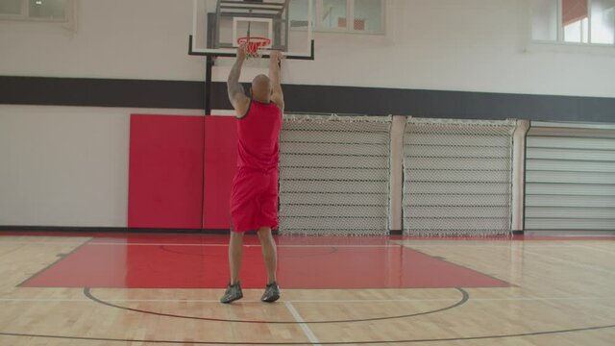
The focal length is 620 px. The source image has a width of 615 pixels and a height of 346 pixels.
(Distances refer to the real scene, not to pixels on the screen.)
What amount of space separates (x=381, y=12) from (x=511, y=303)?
367 inches

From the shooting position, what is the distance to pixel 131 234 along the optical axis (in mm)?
12469

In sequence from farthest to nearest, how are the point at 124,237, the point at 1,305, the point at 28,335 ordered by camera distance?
the point at 124,237, the point at 1,305, the point at 28,335

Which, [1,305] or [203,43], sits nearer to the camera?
[1,305]

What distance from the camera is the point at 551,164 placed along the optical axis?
46.2 feet

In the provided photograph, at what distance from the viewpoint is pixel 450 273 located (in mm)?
7617

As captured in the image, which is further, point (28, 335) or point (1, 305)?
point (1, 305)

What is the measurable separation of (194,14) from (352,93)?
3.97 m

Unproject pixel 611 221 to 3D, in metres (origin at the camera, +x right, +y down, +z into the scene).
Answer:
(7.05, 1.12, 14.33)

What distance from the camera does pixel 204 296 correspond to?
19.2 feet

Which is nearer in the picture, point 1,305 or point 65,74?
point 1,305

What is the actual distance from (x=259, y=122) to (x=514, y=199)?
10045 mm

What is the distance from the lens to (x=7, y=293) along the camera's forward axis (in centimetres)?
575

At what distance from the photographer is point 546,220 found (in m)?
14.1

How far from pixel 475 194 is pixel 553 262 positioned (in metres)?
5.03

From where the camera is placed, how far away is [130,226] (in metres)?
12.7

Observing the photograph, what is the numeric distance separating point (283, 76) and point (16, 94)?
5.45 metres

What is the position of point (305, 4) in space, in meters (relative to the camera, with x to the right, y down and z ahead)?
(-0.05, -3.59, 13.17)

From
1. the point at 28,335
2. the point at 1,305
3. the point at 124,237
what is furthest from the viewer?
the point at 124,237

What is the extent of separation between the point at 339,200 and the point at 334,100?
215cm

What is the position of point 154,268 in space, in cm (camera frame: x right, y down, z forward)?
(-191, 119, 771)

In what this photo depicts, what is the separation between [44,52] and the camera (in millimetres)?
12625

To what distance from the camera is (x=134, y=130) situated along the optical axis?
1273cm
